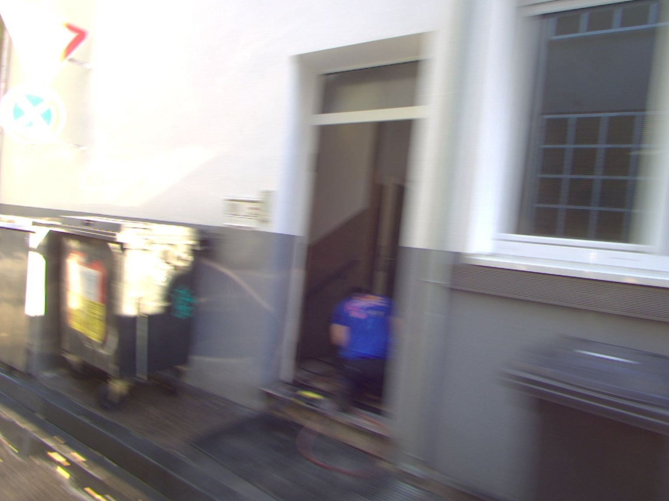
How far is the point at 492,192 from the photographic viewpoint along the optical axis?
2.59 m

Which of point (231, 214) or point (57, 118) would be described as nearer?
point (231, 214)

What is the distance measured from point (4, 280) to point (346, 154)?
348 centimetres

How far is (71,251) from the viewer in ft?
11.6

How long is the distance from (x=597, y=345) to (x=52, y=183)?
235 inches

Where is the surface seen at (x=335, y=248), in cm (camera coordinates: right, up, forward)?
(1, 2, 504)

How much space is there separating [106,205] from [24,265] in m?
1.25

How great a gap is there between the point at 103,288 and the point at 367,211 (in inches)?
104

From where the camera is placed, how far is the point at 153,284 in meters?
3.28

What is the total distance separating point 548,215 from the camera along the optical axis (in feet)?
8.42

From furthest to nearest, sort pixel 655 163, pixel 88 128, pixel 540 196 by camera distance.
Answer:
1. pixel 88 128
2. pixel 540 196
3. pixel 655 163

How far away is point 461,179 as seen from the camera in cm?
258

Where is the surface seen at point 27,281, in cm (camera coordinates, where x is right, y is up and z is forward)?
(-260, -26, 383)

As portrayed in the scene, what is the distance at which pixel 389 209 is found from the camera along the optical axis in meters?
5.27

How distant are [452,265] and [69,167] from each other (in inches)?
189

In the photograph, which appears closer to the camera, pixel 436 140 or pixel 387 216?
pixel 436 140

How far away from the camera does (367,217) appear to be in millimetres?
4824

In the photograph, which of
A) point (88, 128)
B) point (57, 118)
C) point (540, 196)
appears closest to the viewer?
point (540, 196)

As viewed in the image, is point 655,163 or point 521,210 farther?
point 521,210

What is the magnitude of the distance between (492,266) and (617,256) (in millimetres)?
680

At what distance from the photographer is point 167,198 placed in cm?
422

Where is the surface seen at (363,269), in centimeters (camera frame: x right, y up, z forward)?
(34, -21, 484)

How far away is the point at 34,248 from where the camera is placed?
3.69 meters
